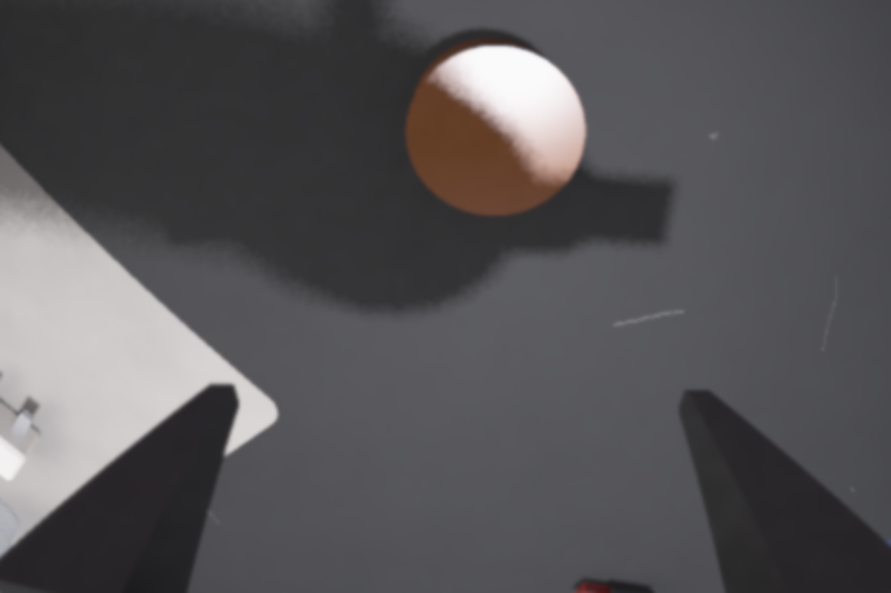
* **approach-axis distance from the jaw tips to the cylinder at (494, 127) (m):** 0.048
